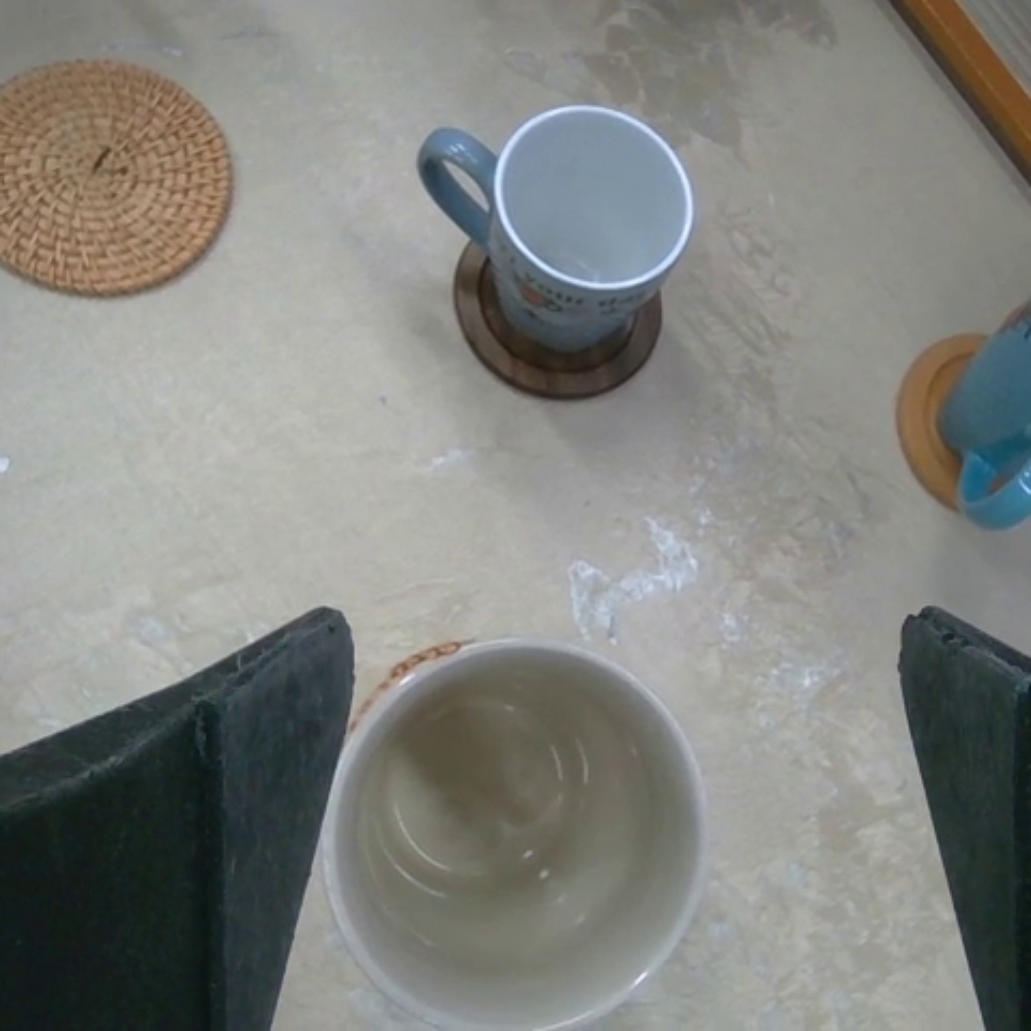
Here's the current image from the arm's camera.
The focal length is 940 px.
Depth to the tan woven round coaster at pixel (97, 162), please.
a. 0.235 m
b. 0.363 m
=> b
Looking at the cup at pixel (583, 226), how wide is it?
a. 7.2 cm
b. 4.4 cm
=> a
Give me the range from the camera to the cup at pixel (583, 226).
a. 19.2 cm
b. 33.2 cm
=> b
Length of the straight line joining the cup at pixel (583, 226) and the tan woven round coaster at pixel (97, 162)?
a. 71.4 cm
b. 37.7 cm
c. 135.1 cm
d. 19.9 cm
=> d
